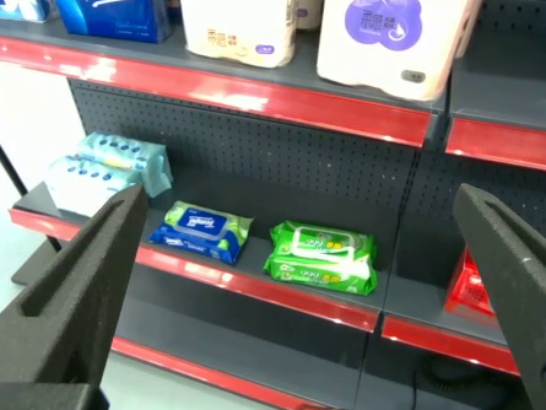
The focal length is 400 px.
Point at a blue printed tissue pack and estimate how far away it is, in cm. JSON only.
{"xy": [106, 11], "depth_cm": 54.0}
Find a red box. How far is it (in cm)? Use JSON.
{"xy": [468, 303], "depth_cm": 67.0}
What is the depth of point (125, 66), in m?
0.522
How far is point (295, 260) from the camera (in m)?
0.691
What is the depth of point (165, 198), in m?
0.875
